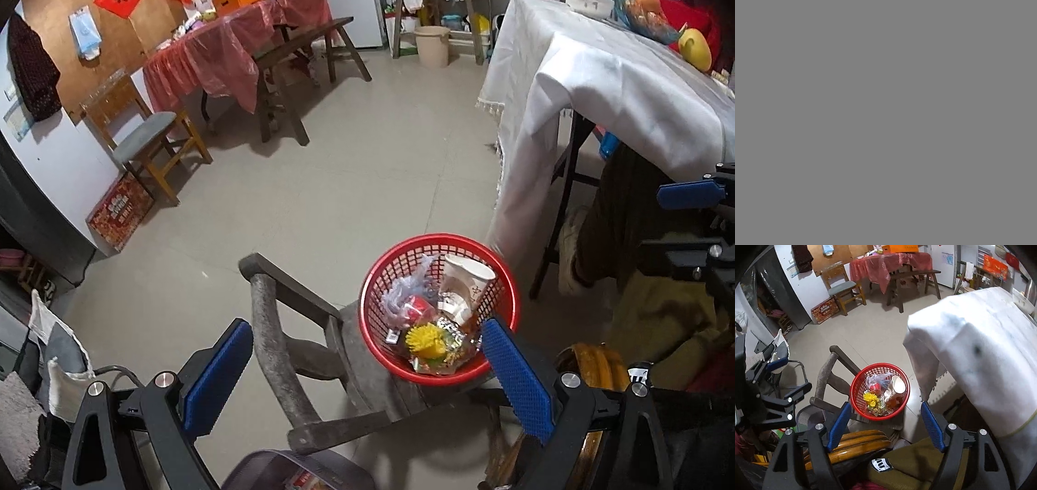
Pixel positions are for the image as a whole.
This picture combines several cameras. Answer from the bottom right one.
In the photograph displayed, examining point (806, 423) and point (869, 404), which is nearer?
point (869, 404)

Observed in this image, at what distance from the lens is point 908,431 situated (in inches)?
26.54

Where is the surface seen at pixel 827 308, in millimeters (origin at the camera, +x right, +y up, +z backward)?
(-940, 1006, -1443)

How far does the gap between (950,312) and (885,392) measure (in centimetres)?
35.1

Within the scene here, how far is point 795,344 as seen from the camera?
4.762 feet

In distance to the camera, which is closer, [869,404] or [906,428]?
[869,404]

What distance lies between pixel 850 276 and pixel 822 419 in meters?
1.995

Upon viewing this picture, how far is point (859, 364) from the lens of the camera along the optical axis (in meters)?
0.996

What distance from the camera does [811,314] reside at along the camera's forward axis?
140.6 cm

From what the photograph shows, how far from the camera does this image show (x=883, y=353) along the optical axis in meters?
1.014

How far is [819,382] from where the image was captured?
13.91 inches

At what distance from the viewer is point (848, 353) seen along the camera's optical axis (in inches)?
42.76

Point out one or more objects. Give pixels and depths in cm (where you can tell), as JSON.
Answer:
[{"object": "white cloth", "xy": [980, 350], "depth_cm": 9.4}, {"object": "paper cup", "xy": [898, 384], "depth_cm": 38.3}, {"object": "red mesh basket", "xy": [853, 390]}]

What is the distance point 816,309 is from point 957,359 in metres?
1.931

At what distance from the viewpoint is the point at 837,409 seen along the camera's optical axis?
396 millimetres

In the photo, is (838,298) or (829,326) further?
(829,326)

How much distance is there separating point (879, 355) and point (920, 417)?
0.623 m

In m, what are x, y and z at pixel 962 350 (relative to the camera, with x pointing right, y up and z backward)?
(0.085, 0.025, -0.109)
